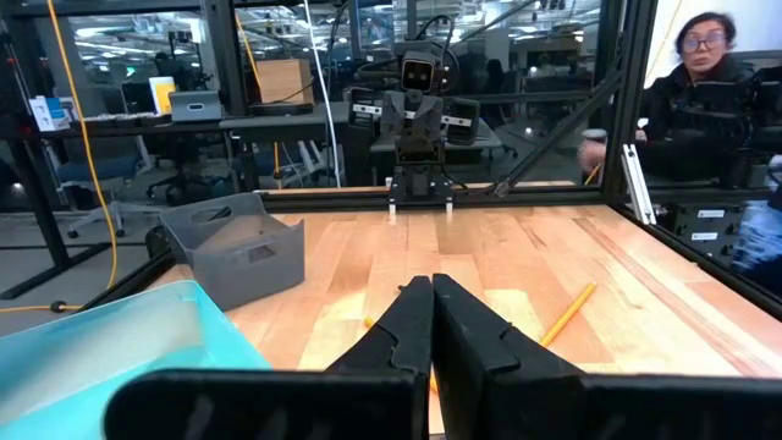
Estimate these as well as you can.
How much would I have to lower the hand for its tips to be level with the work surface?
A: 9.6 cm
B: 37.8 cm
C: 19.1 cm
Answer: C: 19.1 cm
